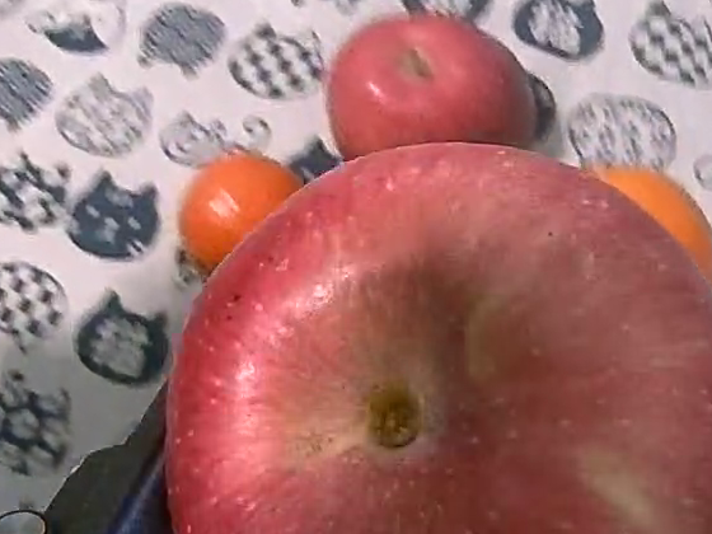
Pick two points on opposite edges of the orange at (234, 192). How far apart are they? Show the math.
Actual size ≈ 4.1 cm
Endpoints: (182, 242), (270, 159)
Size in pixels = √((270 − 182)² + (242 − 159)²) = 121 px
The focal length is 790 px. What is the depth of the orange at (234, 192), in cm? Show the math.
Depth = focal length × actual size / size in pixels = 790 × 4.1 / 121 = 26.8 cm
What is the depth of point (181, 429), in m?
0.081
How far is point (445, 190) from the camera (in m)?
0.081
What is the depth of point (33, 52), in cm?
32.2
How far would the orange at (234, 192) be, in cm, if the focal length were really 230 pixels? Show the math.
Depth = focal length × actual size / size in pixels = 230 × 4.1 / 121 = 7.8 cm
